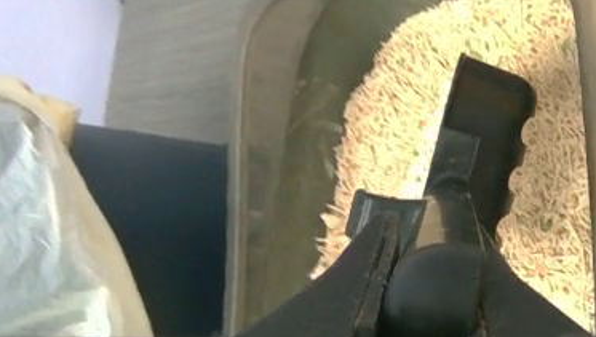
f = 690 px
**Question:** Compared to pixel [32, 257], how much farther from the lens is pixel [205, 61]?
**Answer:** About 11.5 inches

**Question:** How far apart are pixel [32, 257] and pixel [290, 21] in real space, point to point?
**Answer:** About 6.4 inches

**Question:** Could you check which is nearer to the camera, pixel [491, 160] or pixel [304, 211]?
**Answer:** Pixel [491, 160]

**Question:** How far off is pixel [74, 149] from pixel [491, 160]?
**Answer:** About 12.1 inches

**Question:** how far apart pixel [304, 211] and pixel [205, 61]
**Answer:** About 10.8 inches

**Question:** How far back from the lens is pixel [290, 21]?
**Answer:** About 14.1 inches

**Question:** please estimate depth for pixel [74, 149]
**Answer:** About 17.2 inches

